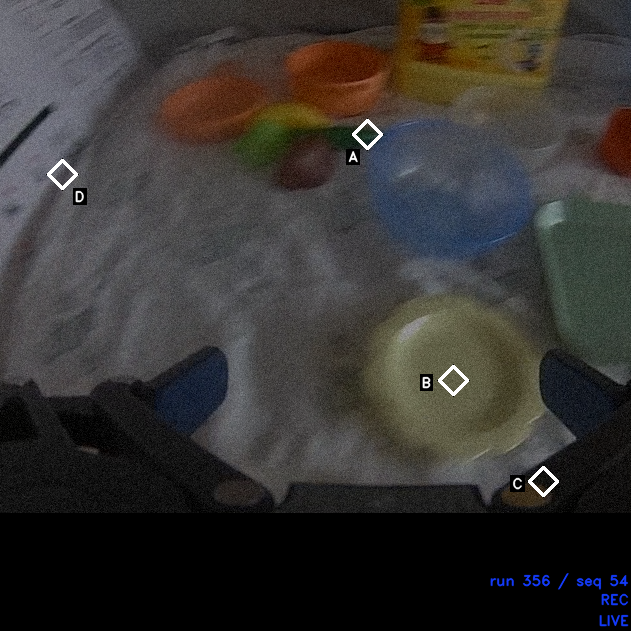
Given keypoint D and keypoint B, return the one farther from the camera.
Keypoint D is further.
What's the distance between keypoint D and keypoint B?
Looks like 383 millimeters.
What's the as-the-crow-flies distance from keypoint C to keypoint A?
Around 356 millimeters.
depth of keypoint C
62 millimeters from the camera.
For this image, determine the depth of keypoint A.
I'd say 391 millimeters.
